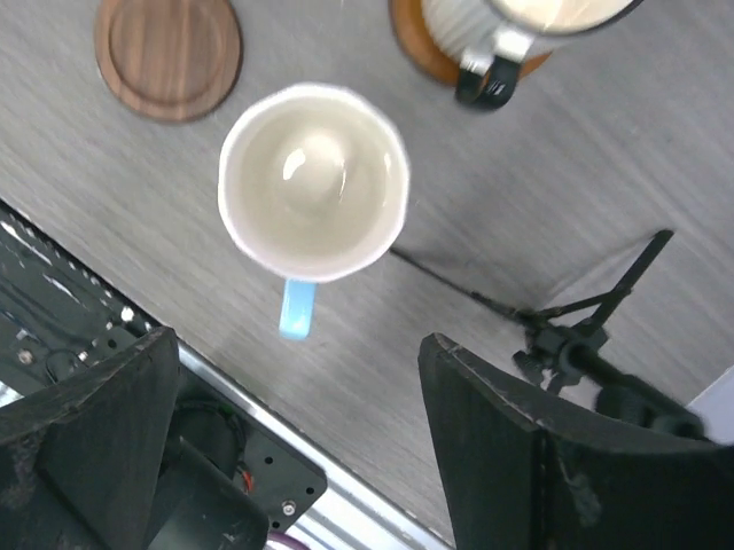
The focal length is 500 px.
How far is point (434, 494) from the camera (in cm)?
38.4
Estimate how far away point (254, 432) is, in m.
0.360
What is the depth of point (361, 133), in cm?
20.7
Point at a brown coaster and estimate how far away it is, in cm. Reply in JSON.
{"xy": [166, 40], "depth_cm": 29.7}
